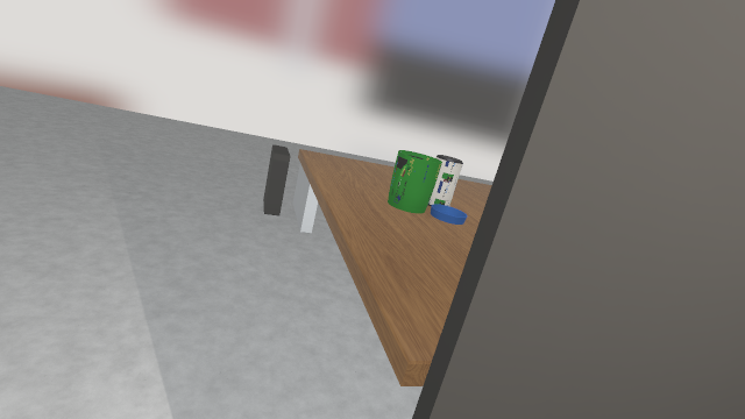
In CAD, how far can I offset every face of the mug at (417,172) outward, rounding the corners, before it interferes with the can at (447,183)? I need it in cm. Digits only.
3.0
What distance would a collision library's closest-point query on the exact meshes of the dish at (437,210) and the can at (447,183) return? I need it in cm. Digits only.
1.9
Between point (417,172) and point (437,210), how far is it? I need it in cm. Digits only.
13.2
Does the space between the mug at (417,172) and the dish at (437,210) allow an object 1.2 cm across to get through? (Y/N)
N
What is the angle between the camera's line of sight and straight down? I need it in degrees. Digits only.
74
